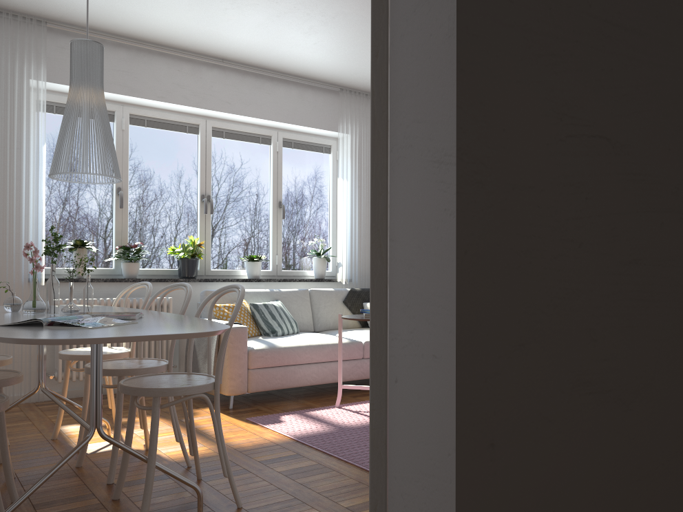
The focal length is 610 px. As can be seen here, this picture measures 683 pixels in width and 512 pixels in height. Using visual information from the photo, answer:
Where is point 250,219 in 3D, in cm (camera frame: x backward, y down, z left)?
(-600, -36, 89)

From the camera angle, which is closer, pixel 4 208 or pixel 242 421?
pixel 242 421

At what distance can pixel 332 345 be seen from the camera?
4.84m

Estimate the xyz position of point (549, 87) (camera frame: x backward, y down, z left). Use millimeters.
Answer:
(-678, -186, -229)

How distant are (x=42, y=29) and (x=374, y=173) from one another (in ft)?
15.9

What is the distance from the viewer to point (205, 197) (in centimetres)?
570

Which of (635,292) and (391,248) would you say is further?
(635,292)

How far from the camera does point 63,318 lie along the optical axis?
7.32ft

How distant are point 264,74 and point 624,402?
5.46m

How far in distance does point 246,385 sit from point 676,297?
385 cm

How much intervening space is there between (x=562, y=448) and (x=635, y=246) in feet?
0.91

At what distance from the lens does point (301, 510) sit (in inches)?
97.3

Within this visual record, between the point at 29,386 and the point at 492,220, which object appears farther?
the point at 29,386

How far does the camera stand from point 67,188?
5.03 m

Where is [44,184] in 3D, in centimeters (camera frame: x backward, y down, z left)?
(-462, -54, 224)

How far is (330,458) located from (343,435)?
0.43m

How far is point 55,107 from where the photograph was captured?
4985mm

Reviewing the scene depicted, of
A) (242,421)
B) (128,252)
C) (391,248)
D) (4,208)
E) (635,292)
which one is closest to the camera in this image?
(391,248)

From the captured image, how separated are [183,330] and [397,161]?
1.52 m

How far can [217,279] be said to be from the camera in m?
5.47

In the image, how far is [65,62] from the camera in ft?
15.8

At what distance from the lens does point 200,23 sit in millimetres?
4760

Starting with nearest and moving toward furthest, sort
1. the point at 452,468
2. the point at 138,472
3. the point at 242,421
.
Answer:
the point at 452,468 → the point at 138,472 → the point at 242,421
